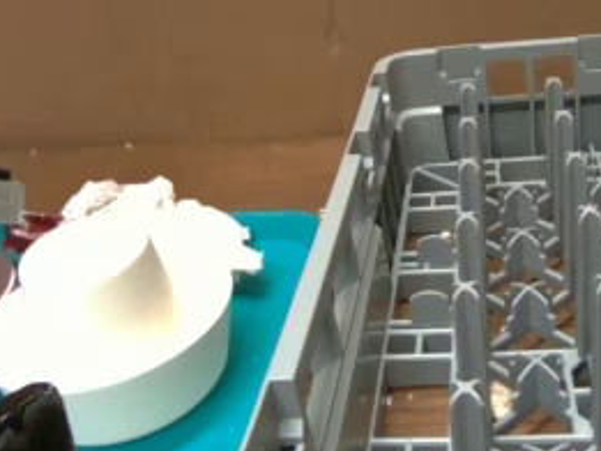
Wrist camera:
Q1. Compute the depth of the point at (328,106) in camera coordinates.
A: 0.65 m
B: 0.33 m
A1. A: 0.65 m

Q2. The point at (381,295) or the point at (440,199), farther from camera?
A: the point at (440,199)
B: the point at (381,295)
A2. A: the point at (440,199)

Q3. Is the point at (401,231) more remote from the camera than the point at (503,304)?
A: Yes
B: No
A3. A: Yes

Q4. quick q: the point at (480,58) under 0.4 m from the cam?
A: Yes
B: No
A4. B: No

